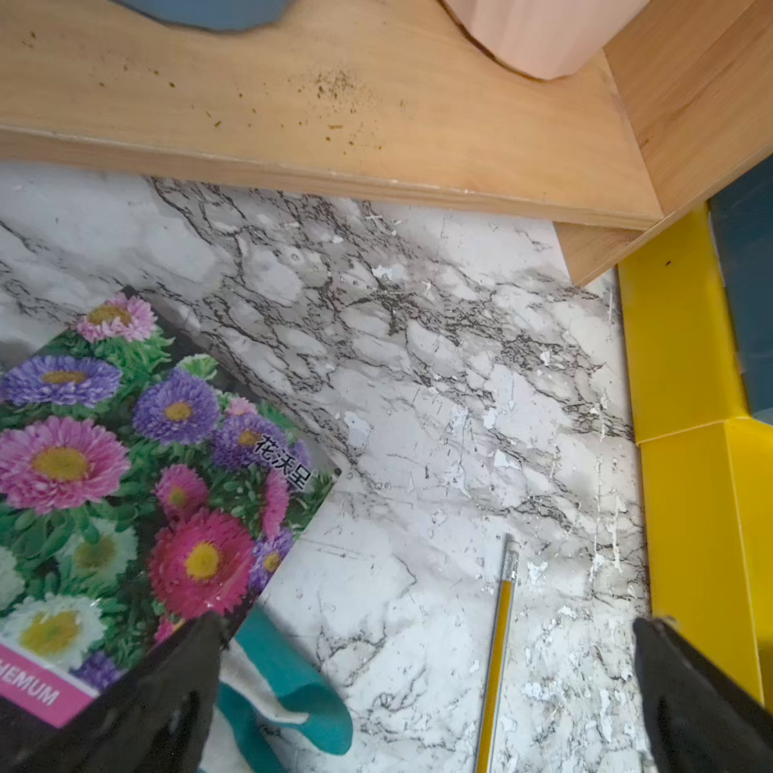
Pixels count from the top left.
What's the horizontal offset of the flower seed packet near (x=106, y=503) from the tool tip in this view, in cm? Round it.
Maybe 11 centimetres left.
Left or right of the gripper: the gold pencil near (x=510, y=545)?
Hmm, right.
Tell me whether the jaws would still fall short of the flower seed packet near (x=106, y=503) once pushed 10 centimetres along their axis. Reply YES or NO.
NO
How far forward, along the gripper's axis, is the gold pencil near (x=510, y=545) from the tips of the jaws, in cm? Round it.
The gold pencil near (x=510, y=545): 11 centimetres.
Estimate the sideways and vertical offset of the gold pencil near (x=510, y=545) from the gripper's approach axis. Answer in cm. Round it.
It's 5 centimetres right and 9 centimetres down in the gripper's frame.
